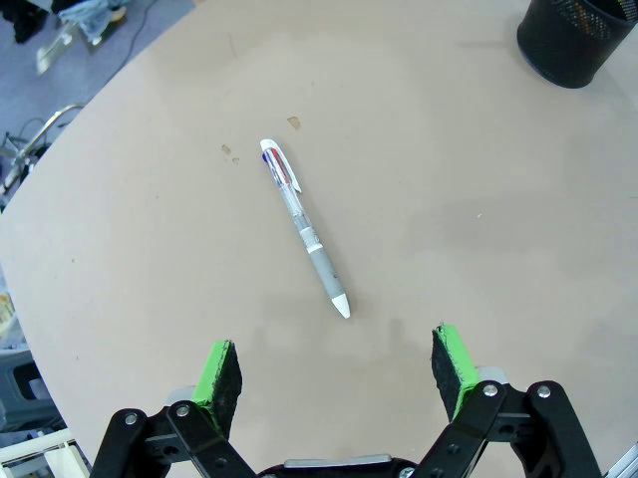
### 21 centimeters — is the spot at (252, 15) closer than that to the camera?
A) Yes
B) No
B) No

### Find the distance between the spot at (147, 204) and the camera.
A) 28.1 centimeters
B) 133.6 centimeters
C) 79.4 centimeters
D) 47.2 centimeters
A) 28.1 centimeters

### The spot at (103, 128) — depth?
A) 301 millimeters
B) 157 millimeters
A) 301 millimeters

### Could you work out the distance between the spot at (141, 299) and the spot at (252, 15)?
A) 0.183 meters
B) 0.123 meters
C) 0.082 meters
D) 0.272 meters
D) 0.272 meters

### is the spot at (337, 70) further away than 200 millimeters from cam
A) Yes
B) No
A) Yes

